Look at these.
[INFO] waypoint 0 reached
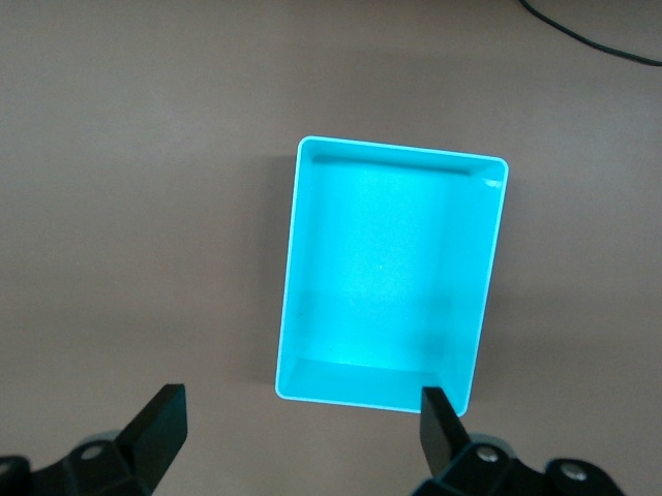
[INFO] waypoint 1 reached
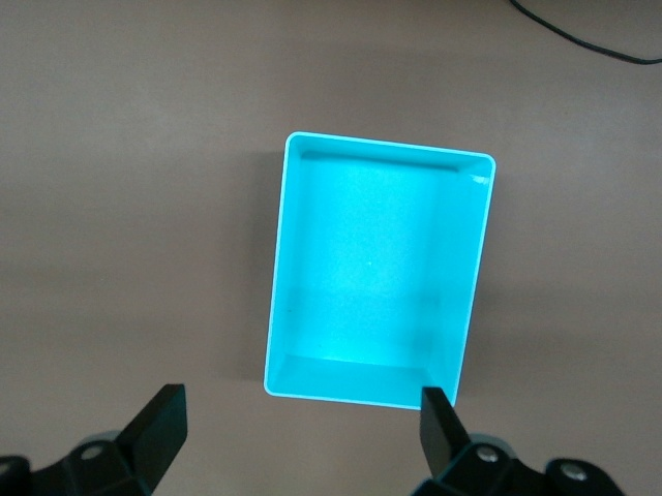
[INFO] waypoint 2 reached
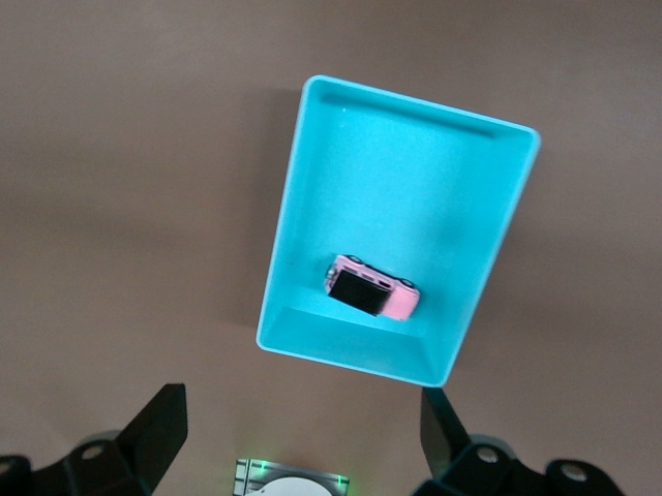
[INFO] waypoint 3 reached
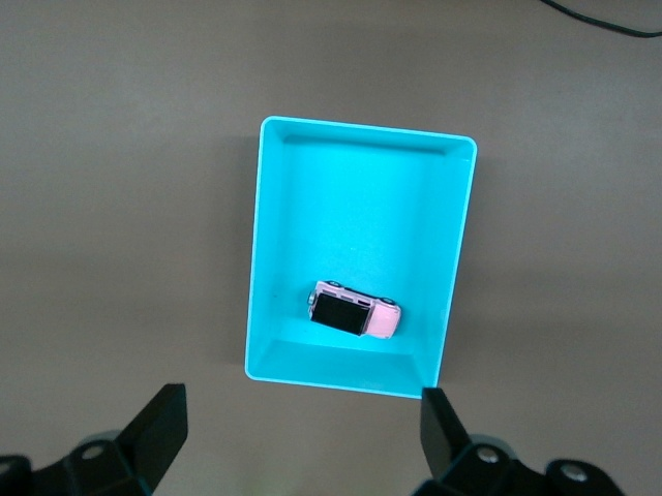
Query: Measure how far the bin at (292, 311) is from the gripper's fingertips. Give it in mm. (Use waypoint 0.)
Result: 361
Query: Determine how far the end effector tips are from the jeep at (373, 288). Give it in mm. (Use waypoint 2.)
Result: 344
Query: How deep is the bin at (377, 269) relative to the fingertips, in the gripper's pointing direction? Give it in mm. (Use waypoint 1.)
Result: 405
